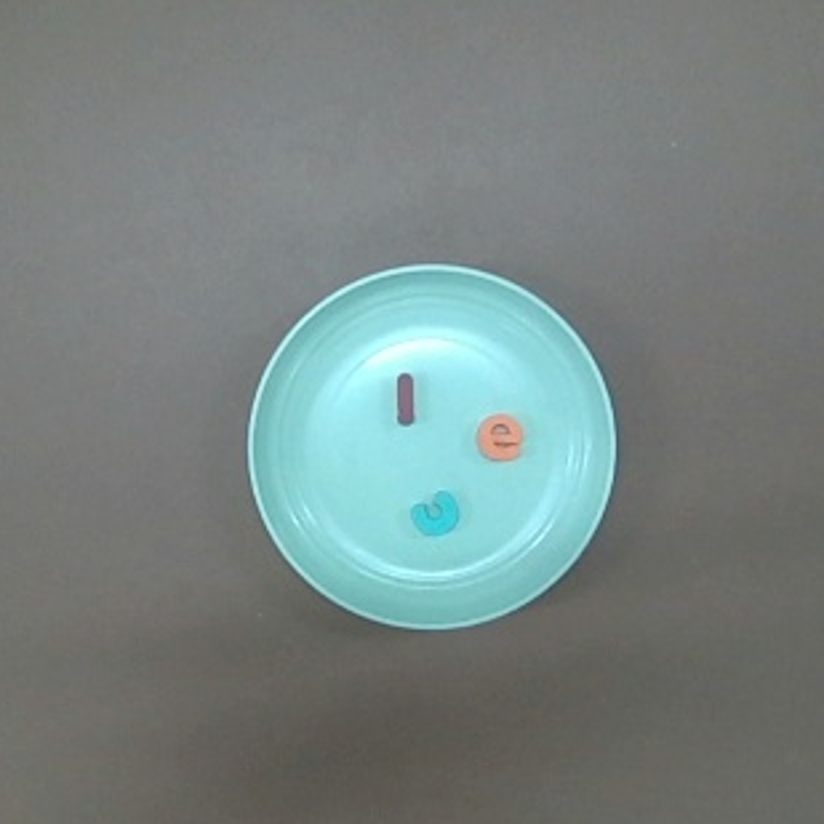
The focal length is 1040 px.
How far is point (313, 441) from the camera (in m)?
0.575
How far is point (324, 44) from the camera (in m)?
0.558
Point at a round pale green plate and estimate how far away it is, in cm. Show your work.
Pixel: (486, 348)
Edge pixels: (249, 448), (614, 448)
Size in the image = 614 − 249 = 365 px
Real size ≈ 19.7 cm
Distance = focal length × real size / size in the image = 1040 × 19.7 / 365 = 56.1 cm
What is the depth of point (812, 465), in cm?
57.7
